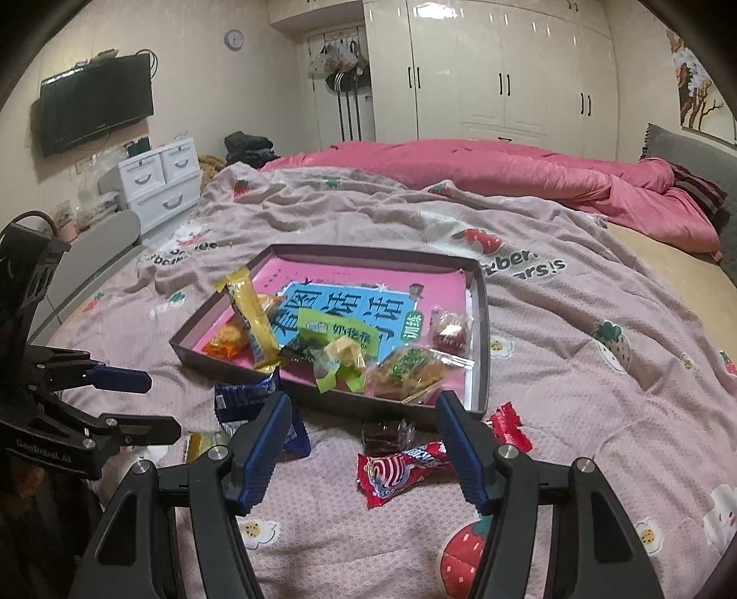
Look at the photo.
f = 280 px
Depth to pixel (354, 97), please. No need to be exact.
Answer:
247 cm
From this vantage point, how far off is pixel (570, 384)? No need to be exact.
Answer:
20 cm
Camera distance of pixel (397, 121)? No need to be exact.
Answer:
210 cm
